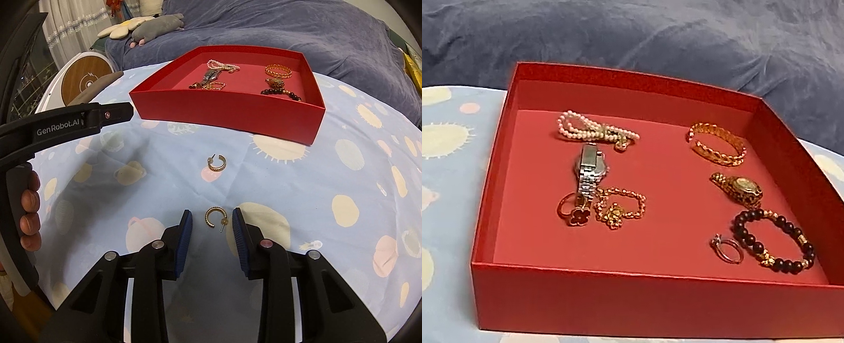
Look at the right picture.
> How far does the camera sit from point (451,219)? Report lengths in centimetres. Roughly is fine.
23 centimetres.
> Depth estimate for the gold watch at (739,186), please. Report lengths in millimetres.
304 millimetres.
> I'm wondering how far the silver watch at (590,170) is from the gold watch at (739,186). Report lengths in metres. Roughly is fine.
0.12 metres.
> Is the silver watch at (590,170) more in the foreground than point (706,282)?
No.
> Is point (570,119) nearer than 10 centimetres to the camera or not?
No.
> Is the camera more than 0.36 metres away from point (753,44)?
Yes.
